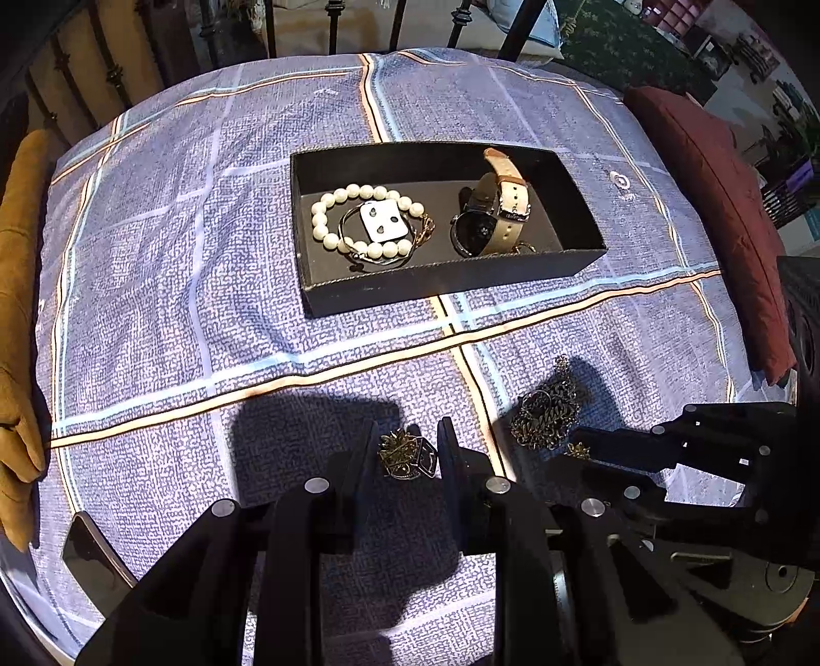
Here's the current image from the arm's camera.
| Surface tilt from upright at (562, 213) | 1 degree |
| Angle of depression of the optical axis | 67 degrees |
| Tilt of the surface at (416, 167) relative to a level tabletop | 85 degrees |
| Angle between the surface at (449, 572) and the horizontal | 0 degrees |
